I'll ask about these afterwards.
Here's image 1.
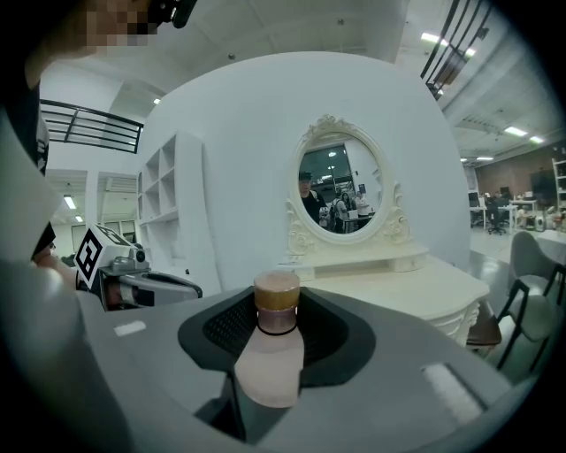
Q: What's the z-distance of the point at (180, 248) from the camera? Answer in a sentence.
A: The z-distance from the camera to the point at (180, 248) is 44.3 inches.
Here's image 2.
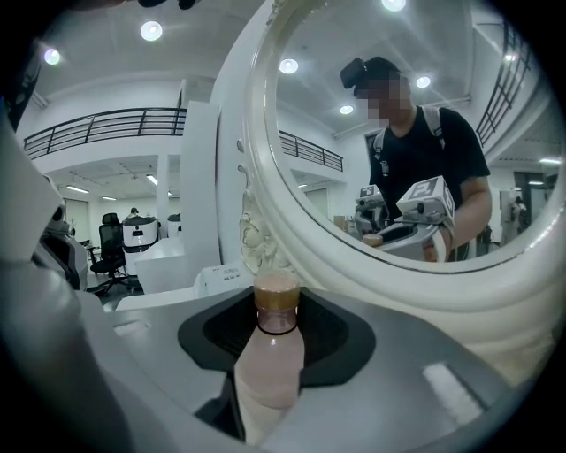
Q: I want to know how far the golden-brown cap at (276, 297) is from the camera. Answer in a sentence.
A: The picture puts the golden-brown cap at (276, 297) at a depth of 3.2 inches.
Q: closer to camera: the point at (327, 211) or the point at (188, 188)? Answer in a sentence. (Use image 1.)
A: Of the point at (327, 211) and the point at (188, 188), the camera is closer to the point at (327, 211).
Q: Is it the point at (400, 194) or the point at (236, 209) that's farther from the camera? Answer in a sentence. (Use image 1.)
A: Looking at the point at (400, 194) and the point at (236, 209), the one further back is the point at (236, 209).
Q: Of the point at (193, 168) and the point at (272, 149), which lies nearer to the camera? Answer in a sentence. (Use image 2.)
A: For the point at (193, 168) versus the point at (272, 149), closer to the camera is the point at (272, 149).
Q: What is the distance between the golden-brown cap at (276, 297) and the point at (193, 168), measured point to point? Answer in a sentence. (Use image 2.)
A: The golden-brown cap at (276, 297) and the point at (193, 168) sit about 39.2 inches from each other.
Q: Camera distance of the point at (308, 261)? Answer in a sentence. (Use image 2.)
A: The camera sees the point at (308, 261) at a depth of 5.3 inches.
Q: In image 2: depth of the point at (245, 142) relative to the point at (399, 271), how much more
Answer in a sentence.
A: Relative to the camera, the point at (245, 142) is deeper than the point at (399, 271) by 6.5 inches.
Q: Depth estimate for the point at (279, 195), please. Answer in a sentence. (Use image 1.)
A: The depth at the point at (279, 195) is 30.9 inches.
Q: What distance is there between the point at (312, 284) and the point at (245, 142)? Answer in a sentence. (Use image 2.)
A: The real-world distance between the point at (312, 284) and the point at (245, 142) is approximately 11.3 inches.
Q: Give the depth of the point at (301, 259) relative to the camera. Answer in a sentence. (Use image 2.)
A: The point at (301, 259) appears at a camera distance of 5.7 inches.
